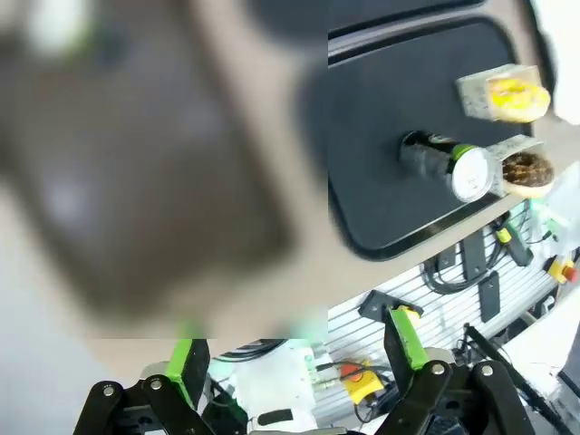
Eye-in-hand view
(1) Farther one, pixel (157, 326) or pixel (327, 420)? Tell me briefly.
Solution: pixel (327, 420)
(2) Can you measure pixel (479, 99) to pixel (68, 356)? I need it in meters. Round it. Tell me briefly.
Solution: Straight line: 0.69 m.
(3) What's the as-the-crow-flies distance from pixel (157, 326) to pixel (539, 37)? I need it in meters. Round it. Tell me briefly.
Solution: My estimate is 0.71 m.
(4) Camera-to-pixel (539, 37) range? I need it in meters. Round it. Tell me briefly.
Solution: 0.34 m.
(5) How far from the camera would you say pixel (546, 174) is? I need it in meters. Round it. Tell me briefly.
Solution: 0.33 m or so.
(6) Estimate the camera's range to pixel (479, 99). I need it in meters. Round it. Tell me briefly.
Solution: 0.33 m, roughly.
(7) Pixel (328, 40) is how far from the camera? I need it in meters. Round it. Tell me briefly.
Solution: That's 0.31 m.
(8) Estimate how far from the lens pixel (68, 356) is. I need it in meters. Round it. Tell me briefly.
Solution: It's about 0.41 m away.
